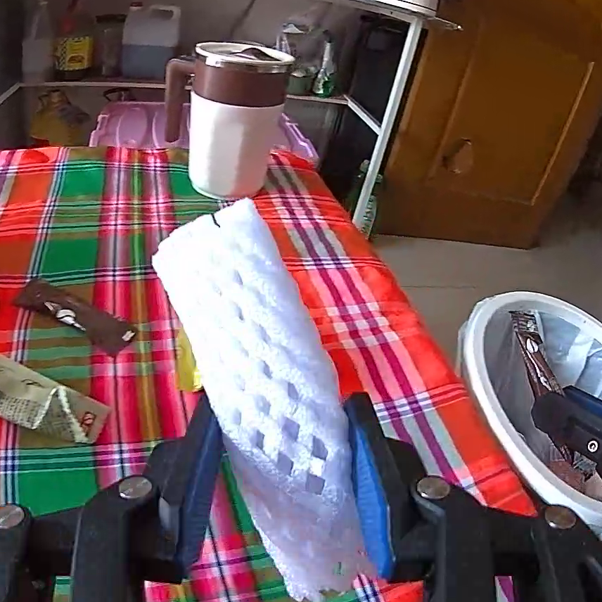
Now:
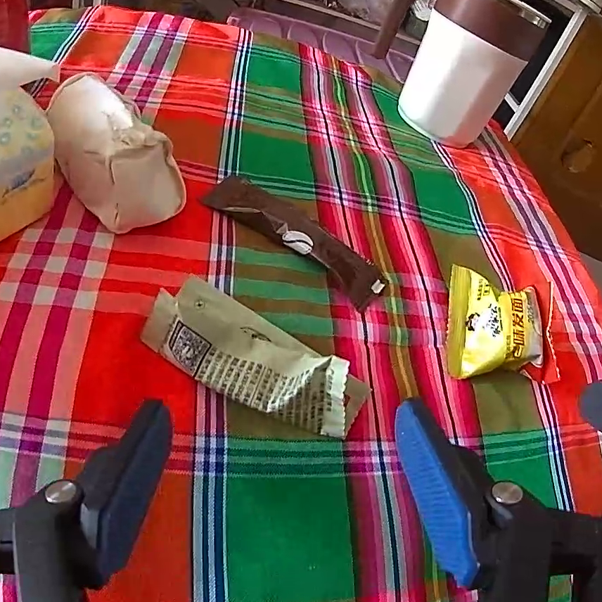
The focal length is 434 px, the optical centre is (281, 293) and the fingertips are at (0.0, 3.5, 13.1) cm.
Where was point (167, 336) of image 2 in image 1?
out of view
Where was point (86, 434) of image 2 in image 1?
out of view
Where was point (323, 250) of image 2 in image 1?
[82, 319]
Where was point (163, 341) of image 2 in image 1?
out of view
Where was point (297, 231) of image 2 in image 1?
[66, 309]
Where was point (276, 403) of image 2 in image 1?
[37, 422]
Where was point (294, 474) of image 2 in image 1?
[60, 468]
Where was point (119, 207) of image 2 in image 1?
out of view
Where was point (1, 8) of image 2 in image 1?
out of view
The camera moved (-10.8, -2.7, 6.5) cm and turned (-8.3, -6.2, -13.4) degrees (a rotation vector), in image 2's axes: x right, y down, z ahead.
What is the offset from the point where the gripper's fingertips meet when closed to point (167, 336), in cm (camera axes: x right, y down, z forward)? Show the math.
In image 1: out of view, so can't triangulate
Depth ≈ 14.2 cm
Right of the camera = (x − centre x) × depth / focal length = (167 − 281) × 14.2 / 434 = -3.7 cm
Down from the camera = (y − centre y) × depth / focal length = (336 − 293) × 14.2 / 434 = 1.4 cm
From the fingertips = (right, down, depth) − fingertips = (-3.7, 1.4, 14.2) − (0.0, 3.5, 13.1) = (-3.7, -2.1, 1.1) cm
Would closing now pinch that exact spot? no
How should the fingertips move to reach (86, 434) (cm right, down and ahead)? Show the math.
In image 1: out of view, so can't triangulate
Depth ≈ 12.4 cm
Right of the camera ≈ -6.3 cm
Down from the camera ≈ 4.6 cm
From the fingertips = (right, down, depth) − fingertips = (-6.3, 4.6, 12.4) − (0.0, 3.5, 13.1) = (-6.3, 1.1, -0.7) cm
Would closing now pinch that exact spot? no
